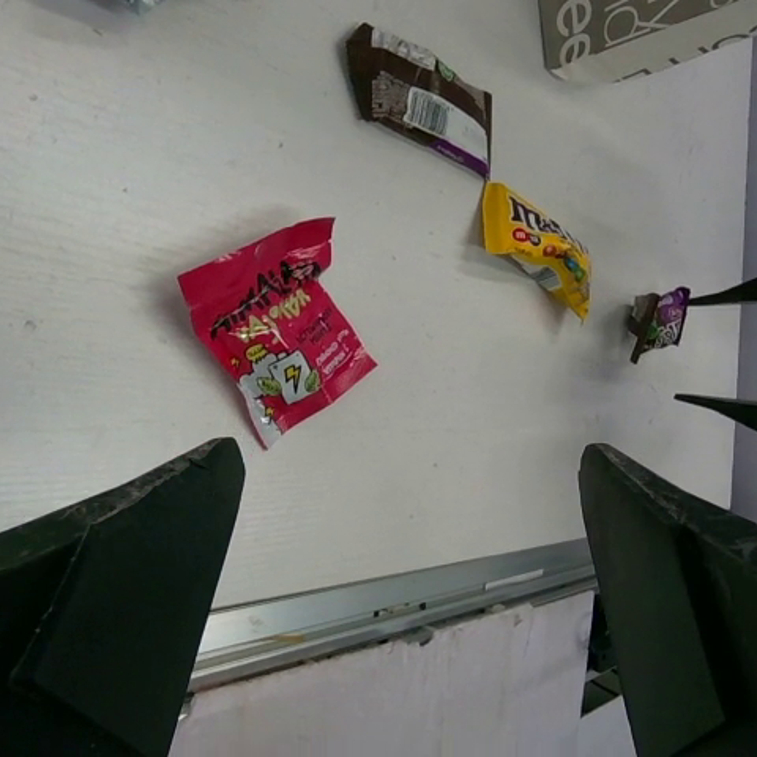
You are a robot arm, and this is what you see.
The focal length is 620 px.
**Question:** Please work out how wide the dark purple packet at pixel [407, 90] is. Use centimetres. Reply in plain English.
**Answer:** Best guess: 5.1 centimeters.

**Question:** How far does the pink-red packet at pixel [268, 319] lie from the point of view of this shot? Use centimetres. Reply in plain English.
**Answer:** Around 31.1 centimeters.

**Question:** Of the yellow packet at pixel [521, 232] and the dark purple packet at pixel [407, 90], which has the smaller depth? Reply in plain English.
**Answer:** The dark purple packet, it seems.

